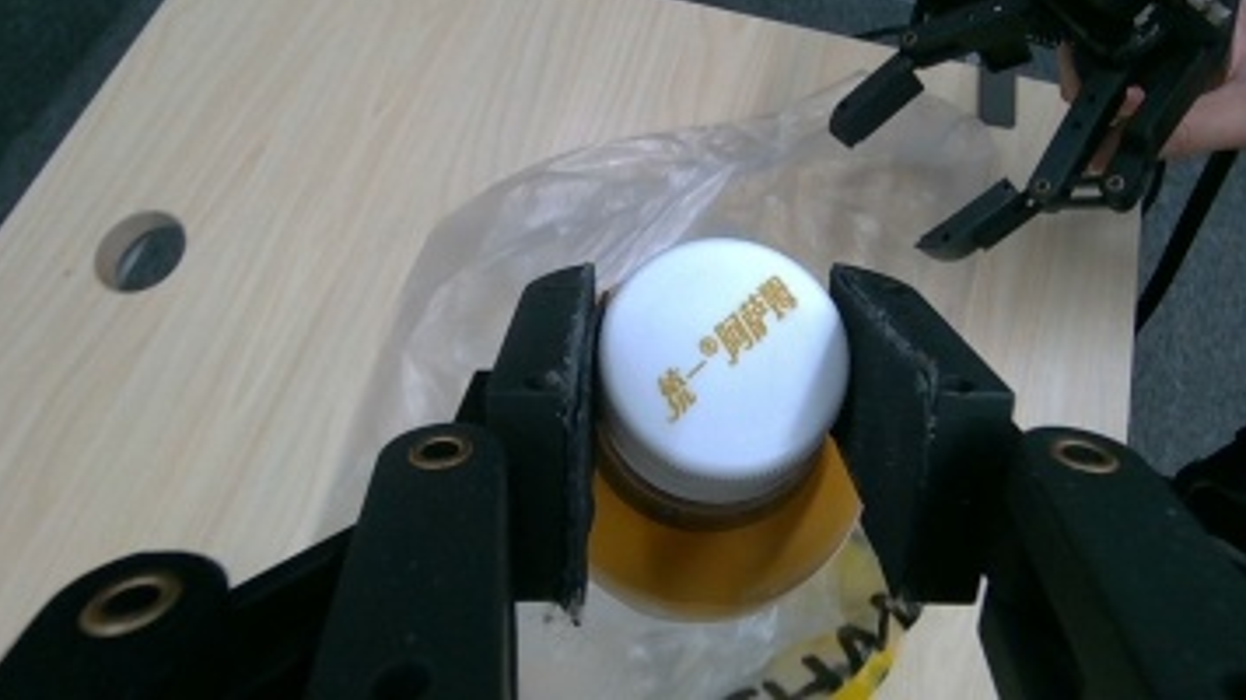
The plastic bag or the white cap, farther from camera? plastic bag
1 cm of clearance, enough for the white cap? No.
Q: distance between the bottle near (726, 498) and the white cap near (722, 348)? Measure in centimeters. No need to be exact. 2
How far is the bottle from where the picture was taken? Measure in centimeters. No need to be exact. 9
